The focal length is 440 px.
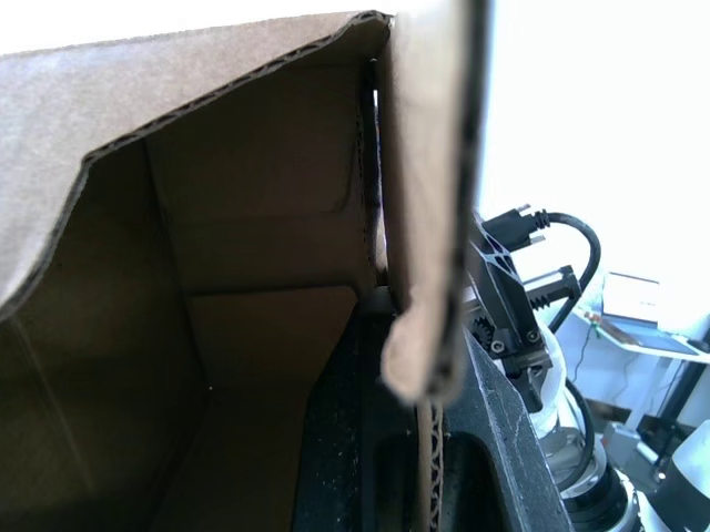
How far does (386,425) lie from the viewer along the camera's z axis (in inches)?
2.50

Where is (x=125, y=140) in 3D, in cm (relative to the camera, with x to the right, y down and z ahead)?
(-2.8, -1.5, 5.2)

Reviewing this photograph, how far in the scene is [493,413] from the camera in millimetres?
67

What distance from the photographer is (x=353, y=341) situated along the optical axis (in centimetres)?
7.7

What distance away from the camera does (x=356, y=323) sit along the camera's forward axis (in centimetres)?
8.0

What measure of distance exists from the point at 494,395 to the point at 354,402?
0.88 inches

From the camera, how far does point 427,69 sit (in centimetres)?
6.4

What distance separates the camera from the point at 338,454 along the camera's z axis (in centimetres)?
6.1

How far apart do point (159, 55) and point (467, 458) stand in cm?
6.7

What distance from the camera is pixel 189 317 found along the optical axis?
16.9cm

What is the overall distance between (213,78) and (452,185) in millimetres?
33

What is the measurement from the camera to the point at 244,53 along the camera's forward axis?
0.175ft

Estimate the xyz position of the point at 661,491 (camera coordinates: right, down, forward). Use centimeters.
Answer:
(21.4, 16.0, 30.3)

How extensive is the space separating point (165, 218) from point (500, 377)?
12.5 cm

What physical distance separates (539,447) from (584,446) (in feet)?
0.80

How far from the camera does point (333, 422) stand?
0.211 ft

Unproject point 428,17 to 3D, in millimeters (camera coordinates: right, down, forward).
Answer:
(10, -35, 62)

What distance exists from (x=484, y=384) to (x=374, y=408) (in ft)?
0.06
